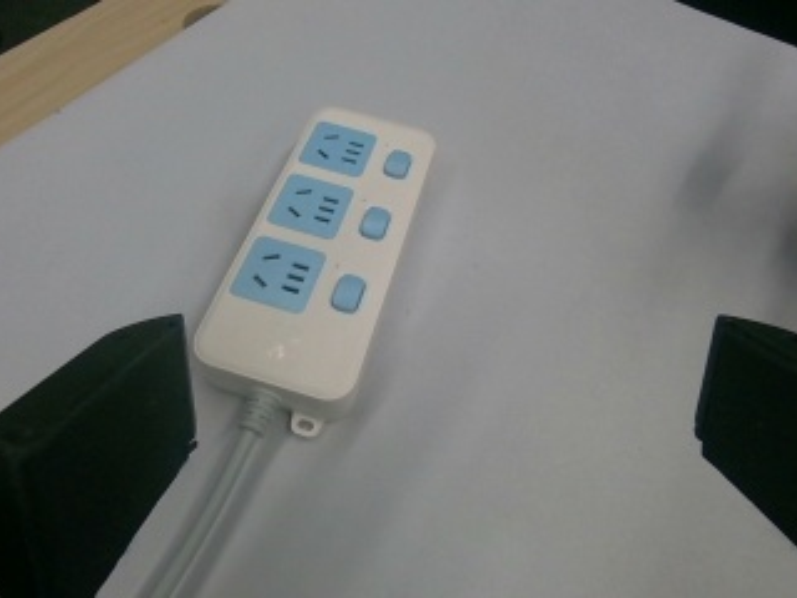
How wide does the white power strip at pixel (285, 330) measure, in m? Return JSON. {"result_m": 0.070}
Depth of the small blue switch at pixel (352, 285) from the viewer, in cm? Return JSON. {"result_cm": 24.5}
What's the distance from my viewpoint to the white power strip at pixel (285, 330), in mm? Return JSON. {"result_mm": 232}
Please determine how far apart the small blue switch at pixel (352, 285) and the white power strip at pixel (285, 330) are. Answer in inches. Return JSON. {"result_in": 1.4}
